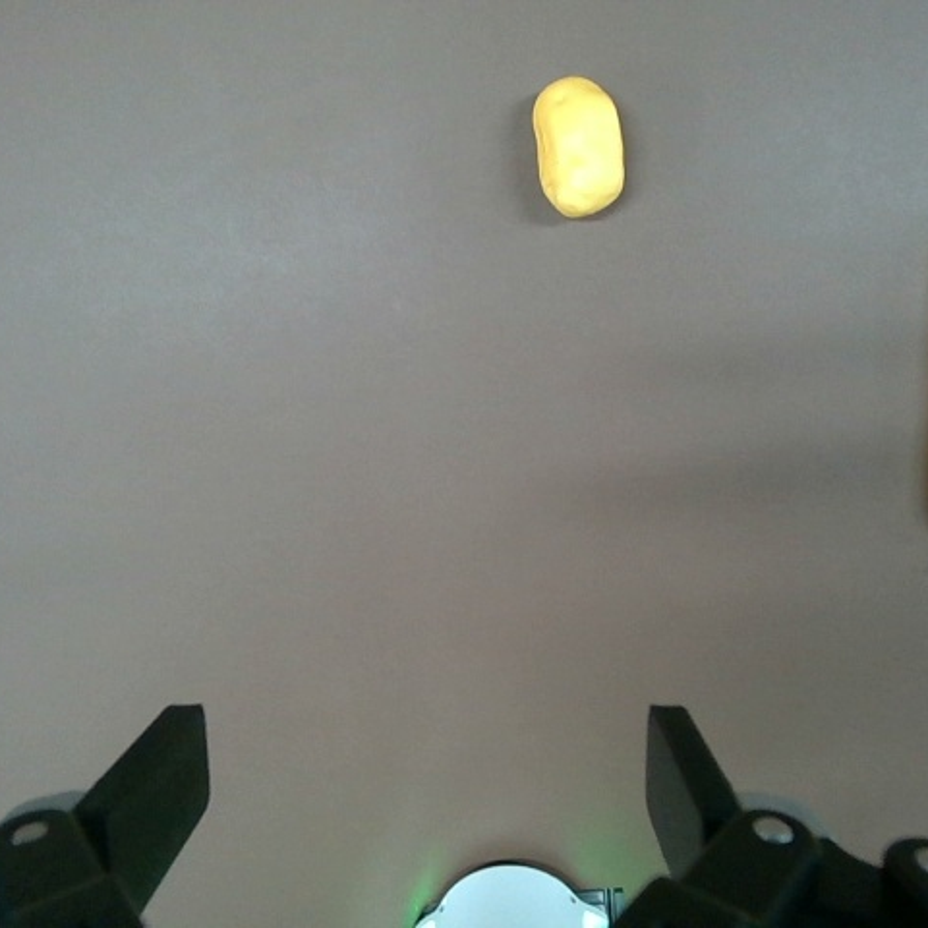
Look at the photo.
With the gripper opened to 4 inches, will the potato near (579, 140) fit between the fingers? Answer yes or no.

Yes

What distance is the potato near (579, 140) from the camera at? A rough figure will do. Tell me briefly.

From the lens, the potato near (579, 140) is about 50 centimetres away.

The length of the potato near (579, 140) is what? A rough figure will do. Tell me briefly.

Measured along its longest side, the potato near (579, 140) is about 9 centimetres.

